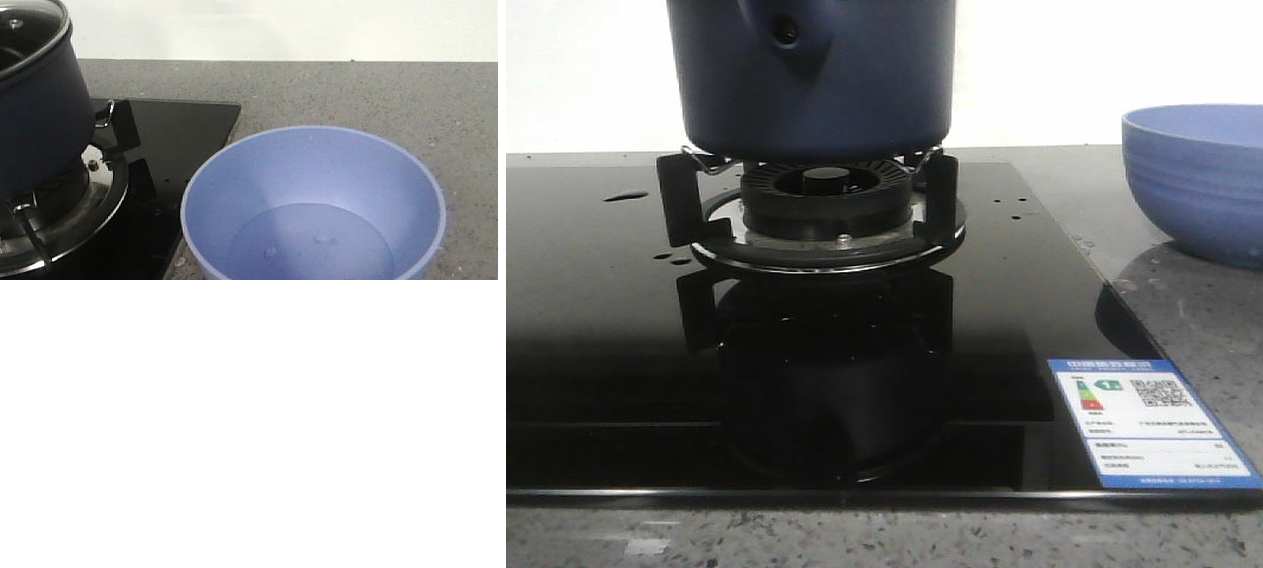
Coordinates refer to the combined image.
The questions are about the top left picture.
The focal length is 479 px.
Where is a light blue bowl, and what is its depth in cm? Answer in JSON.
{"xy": [315, 224], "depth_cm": 34.3}
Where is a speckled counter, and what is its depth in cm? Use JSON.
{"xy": [448, 91], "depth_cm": 46.6}
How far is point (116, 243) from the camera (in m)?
0.369
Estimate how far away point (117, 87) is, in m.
0.563
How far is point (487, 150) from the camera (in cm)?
39.7
